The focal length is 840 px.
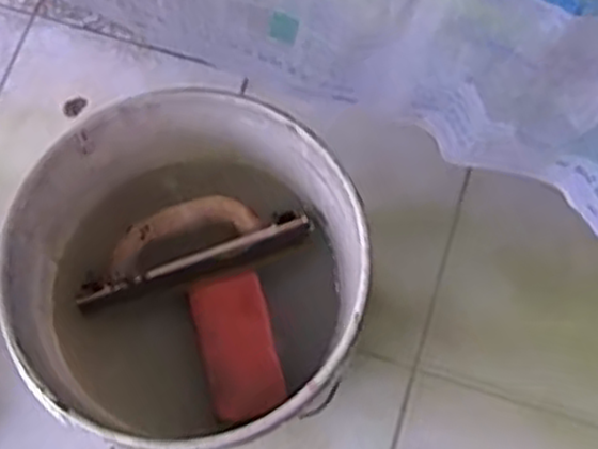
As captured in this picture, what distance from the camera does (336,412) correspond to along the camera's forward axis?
3.249ft

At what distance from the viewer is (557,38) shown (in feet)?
1.678

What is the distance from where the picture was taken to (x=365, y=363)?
1.006 meters

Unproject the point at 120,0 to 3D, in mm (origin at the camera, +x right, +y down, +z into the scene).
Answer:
(-144, -180, 671)

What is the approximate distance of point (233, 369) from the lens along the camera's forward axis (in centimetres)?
76.7

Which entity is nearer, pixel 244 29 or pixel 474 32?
pixel 474 32

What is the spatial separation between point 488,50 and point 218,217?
1.122 ft

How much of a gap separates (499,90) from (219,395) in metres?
0.365

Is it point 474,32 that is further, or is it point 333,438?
point 333,438

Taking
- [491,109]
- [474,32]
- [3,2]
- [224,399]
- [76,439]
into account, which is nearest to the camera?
[474,32]

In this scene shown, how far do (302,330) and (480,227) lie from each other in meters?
0.361

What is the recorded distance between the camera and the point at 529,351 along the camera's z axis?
1.037 metres

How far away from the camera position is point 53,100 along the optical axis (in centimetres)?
108.2

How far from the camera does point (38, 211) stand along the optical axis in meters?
0.740

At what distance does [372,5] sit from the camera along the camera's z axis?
56.2cm

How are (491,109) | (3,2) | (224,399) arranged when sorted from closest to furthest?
(491,109) → (224,399) → (3,2)

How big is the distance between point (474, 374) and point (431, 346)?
0.200ft

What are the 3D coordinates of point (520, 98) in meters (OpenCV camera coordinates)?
(0.150, -0.086, 0.585)

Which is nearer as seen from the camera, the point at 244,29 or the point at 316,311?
the point at 244,29

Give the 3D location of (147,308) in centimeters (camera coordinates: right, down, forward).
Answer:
(-15.0, 8.4, 82.8)

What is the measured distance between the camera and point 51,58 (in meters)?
1.115

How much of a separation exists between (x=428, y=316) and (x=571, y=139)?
456 mm
